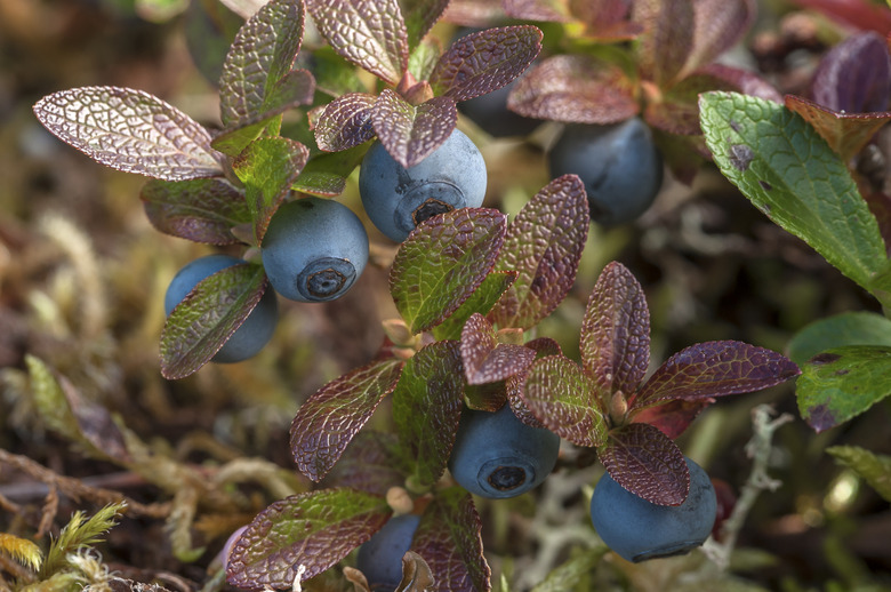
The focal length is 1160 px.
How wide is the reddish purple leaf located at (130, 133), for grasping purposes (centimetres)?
0.5 cm
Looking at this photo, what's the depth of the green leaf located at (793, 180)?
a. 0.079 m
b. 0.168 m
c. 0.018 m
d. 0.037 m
a. 0.079 m
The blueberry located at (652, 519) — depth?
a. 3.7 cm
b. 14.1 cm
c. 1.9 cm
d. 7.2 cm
d. 7.2 cm
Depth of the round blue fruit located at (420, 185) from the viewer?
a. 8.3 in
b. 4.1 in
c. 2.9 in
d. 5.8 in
c. 2.9 in
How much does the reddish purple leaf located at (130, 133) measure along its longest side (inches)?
0.5 in
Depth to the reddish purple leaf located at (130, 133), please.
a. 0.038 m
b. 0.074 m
b. 0.074 m
